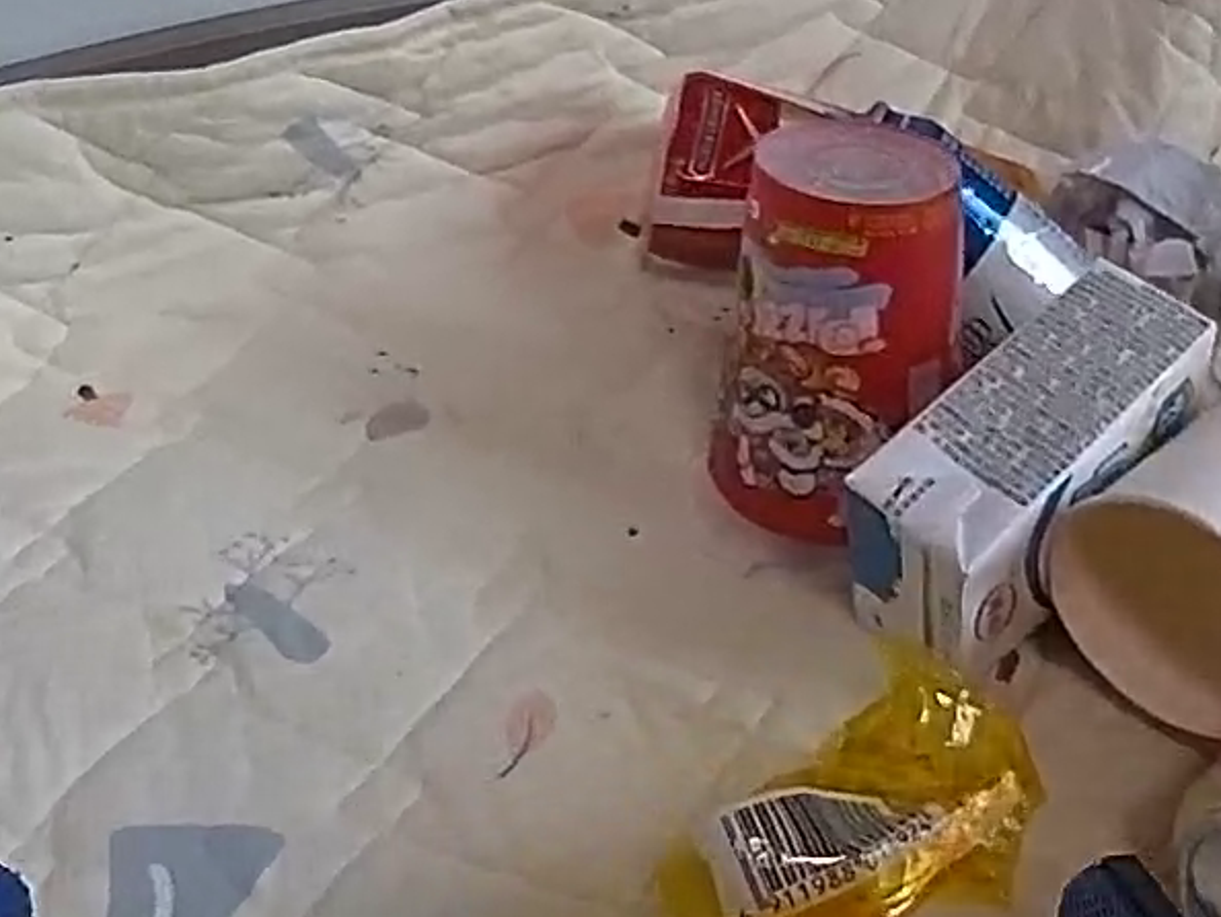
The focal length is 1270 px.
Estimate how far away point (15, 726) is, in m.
0.326
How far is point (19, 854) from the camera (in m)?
0.293
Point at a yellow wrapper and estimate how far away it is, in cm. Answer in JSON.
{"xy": [917, 800], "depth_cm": 24.8}
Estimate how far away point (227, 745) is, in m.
0.322
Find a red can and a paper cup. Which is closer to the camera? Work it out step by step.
Red can: at (847, 253), depth ≈ 30.9 cm
Paper cup: at (1191, 578), depth ≈ 27.6 cm
Comparison: 27.6 < 30.9
Closer to the camera: paper cup
